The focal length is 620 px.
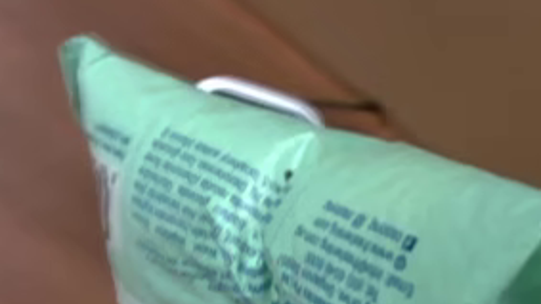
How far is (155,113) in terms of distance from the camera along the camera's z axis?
113mm

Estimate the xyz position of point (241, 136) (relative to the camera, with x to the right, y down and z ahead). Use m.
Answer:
(-0.004, -0.002, 0.102)

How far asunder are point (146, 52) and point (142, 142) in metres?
0.387

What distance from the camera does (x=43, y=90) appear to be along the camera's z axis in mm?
449

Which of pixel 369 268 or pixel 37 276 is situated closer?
pixel 369 268

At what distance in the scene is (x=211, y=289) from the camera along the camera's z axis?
10.2cm

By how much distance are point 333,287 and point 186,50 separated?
1.423ft

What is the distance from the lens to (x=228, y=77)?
49.6 centimetres

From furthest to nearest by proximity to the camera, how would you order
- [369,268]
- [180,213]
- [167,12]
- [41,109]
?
[167,12] → [41,109] → [180,213] → [369,268]

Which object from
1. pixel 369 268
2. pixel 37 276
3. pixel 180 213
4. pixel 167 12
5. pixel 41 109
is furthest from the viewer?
pixel 167 12

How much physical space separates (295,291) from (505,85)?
1.309 feet

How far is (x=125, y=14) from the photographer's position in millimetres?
491

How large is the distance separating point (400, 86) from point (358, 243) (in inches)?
17.38

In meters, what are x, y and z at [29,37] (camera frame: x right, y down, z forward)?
(-0.161, -0.078, 0.461)

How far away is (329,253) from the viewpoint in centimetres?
8.0

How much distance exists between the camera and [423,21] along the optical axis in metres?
0.442

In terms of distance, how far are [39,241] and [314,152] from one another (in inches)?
13.89

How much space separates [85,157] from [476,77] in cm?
28.2

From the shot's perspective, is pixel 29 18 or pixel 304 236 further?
pixel 29 18

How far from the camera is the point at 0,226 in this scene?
408 mm

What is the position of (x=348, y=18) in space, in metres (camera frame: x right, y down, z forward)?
(0.062, -0.104, 0.482)

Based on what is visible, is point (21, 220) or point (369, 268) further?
point (21, 220)

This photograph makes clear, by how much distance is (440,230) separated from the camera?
0.073 m
